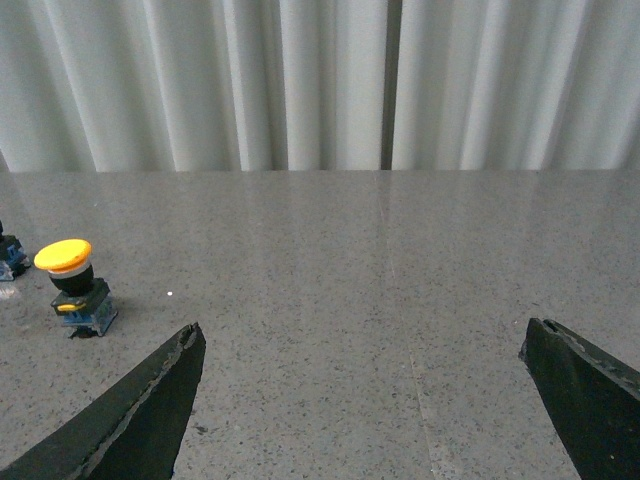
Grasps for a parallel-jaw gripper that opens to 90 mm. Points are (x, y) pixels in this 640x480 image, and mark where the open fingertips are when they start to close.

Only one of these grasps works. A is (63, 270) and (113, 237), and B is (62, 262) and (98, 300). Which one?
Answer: B

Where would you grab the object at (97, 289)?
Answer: [[32, 297], [114, 270]]

